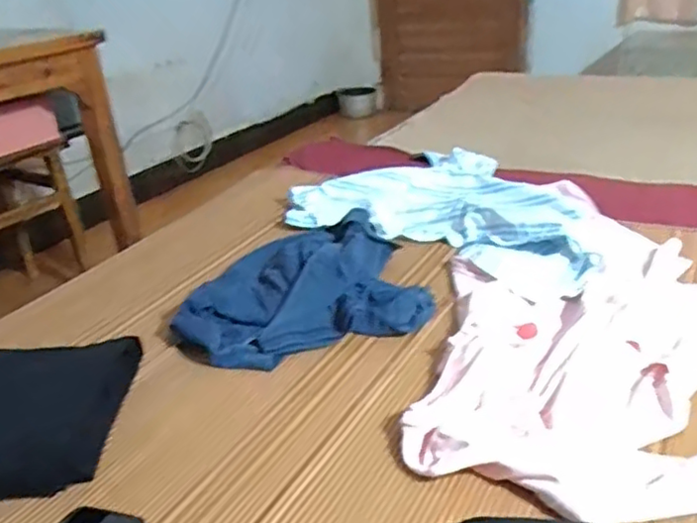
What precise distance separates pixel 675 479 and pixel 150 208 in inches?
90.40

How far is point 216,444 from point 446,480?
0.24 metres

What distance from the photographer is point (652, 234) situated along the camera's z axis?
104.7cm

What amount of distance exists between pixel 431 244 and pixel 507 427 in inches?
18.04

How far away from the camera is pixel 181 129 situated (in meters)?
2.38

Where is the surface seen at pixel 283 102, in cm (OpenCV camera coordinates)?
(-28.7, -70.4, 286.0)

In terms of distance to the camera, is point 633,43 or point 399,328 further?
point 633,43

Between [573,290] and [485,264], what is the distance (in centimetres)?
12.9

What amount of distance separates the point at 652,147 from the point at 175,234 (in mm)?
1086

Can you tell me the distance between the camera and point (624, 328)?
2.656ft

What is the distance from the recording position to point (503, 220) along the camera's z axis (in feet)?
3.38

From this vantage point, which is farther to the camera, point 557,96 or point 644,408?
point 557,96

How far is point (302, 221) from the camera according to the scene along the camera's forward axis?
1128 mm

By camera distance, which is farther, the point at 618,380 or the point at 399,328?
the point at 399,328

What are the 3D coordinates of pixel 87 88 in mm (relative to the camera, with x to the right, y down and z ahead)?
(-572, -379, 1415)

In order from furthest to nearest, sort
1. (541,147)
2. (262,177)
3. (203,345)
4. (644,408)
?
1. (541,147)
2. (262,177)
3. (203,345)
4. (644,408)

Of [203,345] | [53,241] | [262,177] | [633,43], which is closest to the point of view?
[203,345]

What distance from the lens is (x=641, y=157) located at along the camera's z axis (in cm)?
146.9

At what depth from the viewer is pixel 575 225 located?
3.288 ft

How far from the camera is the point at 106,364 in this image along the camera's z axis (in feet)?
2.53

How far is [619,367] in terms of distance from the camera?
73.8 centimetres

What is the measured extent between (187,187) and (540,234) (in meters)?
1.95

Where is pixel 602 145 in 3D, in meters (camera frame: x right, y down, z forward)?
(0.598, -0.274, 1.521)
